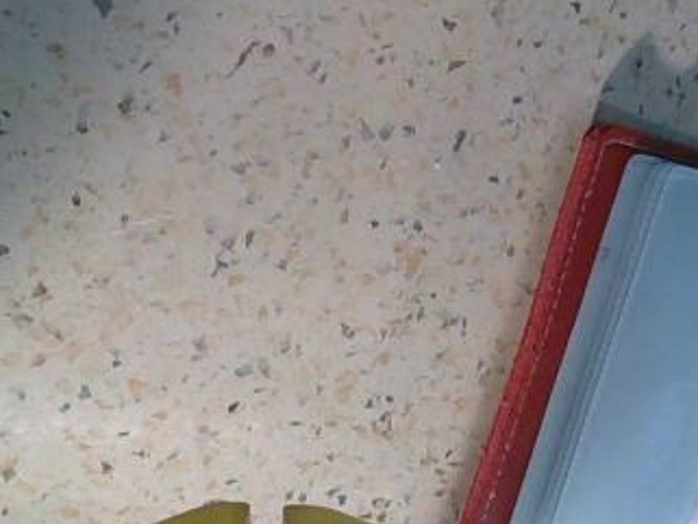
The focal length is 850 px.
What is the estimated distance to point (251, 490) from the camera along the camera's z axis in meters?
0.162

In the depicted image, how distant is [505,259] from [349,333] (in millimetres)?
39

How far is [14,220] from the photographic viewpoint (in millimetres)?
121

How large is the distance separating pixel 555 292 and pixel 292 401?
60mm

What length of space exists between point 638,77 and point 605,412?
0.073 metres

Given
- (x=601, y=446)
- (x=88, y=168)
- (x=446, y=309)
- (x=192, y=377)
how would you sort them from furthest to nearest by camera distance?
1. (x=601, y=446)
2. (x=446, y=309)
3. (x=192, y=377)
4. (x=88, y=168)

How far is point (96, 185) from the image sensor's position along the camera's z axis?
127mm

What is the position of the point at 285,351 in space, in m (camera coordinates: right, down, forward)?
(-0.012, 0.016, 0.156)

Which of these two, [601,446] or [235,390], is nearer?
[235,390]

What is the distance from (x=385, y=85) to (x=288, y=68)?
0.066ft

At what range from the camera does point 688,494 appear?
0.740ft

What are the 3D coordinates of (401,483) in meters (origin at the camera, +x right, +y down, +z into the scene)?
(0.011, 0.047, 0.183)

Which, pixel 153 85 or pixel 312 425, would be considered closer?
pixel 153 85

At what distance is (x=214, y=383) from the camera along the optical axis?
0.150 meters

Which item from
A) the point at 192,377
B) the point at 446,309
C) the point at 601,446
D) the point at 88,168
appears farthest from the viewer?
the point at 601,446

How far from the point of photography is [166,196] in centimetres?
13.4

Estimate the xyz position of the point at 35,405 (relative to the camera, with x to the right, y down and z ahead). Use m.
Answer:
(-0.050, 0.023, 0.132)

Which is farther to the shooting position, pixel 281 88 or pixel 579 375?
pixel 579 375

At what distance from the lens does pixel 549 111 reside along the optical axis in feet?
0.568

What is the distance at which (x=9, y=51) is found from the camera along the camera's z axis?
11.3 cm

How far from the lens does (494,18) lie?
0.158 m

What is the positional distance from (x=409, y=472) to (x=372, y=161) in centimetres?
7.0

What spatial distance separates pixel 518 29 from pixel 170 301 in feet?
0.271
